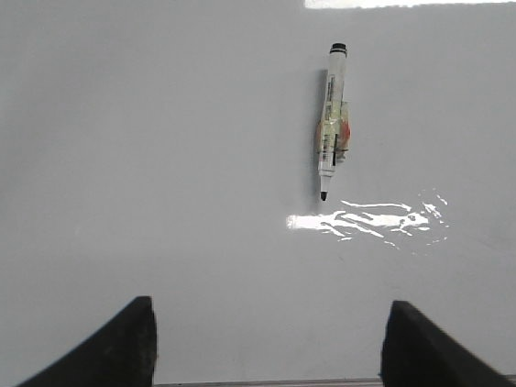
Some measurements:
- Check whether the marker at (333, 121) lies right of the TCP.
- yep
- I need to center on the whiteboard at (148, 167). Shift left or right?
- left
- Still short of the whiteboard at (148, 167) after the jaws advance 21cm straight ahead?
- yep
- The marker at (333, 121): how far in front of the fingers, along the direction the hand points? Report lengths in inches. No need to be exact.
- 11in
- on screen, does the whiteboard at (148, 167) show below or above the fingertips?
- above
